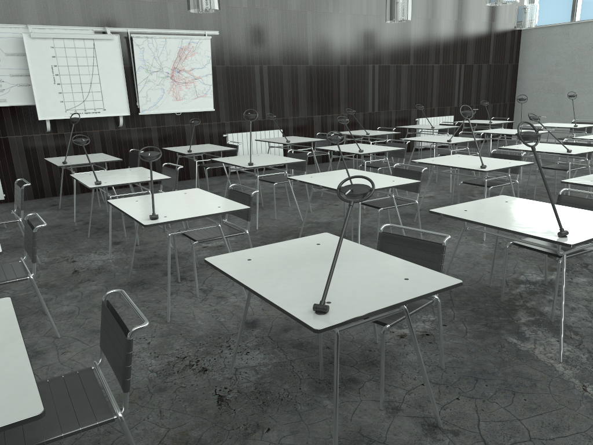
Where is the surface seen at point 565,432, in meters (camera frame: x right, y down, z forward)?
(1.11, 0.87, 2.12)

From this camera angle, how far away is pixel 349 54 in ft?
31.2

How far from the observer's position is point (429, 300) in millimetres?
2414

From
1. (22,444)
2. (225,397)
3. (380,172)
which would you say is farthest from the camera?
(380,172)

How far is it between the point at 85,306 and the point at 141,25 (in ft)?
17.3

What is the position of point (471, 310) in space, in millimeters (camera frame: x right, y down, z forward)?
(1110, 556, 3253)

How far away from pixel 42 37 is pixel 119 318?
242 inches

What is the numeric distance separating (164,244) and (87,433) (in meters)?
2.75

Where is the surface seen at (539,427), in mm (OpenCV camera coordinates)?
(1019, 862, 2155)

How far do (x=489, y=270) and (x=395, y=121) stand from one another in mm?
6997

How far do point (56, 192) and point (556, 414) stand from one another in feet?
22.6

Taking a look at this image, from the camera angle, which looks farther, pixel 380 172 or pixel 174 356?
pixel 380 172

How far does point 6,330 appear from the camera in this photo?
1.69 meters

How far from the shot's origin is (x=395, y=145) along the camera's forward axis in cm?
664

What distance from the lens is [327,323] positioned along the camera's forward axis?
1.67 m

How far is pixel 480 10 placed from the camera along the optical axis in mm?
11139

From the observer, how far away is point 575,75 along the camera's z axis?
1111 centimetres

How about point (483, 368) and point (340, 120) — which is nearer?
point (483, 368)

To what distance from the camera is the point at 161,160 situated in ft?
26.2

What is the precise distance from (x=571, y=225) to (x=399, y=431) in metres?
1.42

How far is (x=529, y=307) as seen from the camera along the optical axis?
10.7ft

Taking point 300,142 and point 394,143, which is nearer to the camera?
point 394,143

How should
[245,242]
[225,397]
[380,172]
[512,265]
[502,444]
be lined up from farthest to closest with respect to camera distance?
1. [380,172]
2. [245,242]
3. [512,265]
4. [225,397]
5. [502,444]
